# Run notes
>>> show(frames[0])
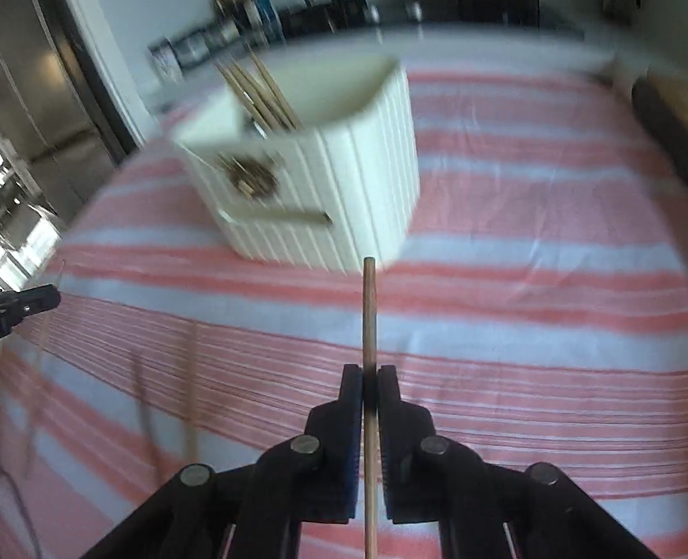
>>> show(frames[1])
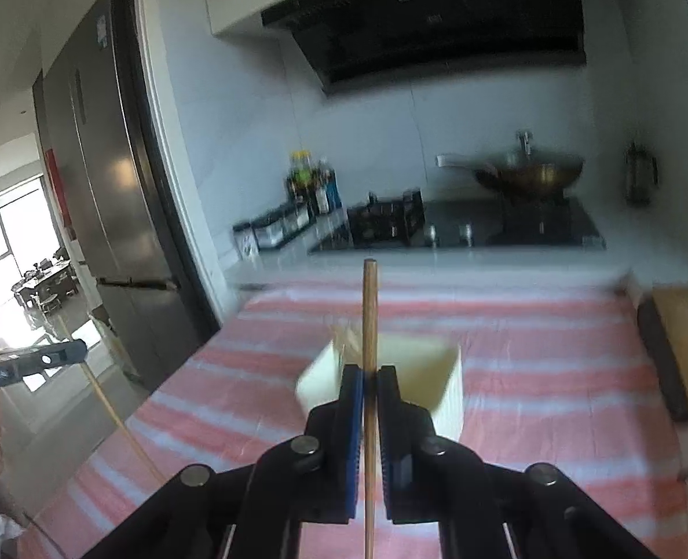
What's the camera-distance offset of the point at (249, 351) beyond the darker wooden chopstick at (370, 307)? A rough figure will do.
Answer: Approximately 56 cm
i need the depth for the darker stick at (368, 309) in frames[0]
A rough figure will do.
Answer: Approximately 13 cm
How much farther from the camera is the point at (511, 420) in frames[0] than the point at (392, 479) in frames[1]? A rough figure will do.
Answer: 11 cm
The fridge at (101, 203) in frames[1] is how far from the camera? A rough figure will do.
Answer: Approximately 111 cm
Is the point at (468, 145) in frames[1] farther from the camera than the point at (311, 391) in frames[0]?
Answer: Yes
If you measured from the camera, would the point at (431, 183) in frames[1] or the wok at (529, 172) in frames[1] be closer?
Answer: The wok at (529, 172) in frames[1]
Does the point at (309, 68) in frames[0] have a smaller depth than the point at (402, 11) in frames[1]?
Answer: Yes
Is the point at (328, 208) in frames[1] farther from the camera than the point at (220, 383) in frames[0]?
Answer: Yes
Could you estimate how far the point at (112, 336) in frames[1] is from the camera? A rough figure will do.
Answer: Approximately 173 cm
